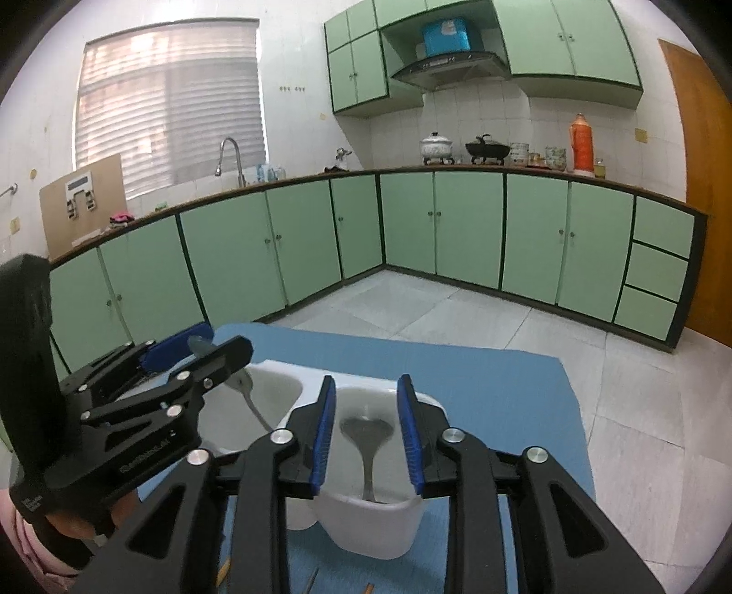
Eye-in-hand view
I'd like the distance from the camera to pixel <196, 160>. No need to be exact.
1.4 m
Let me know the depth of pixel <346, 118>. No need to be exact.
2.1 m
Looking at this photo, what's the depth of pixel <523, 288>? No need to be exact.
1.5 m
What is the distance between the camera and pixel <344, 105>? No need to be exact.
1.9 m
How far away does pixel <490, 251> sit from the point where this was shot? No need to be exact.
1.5 m
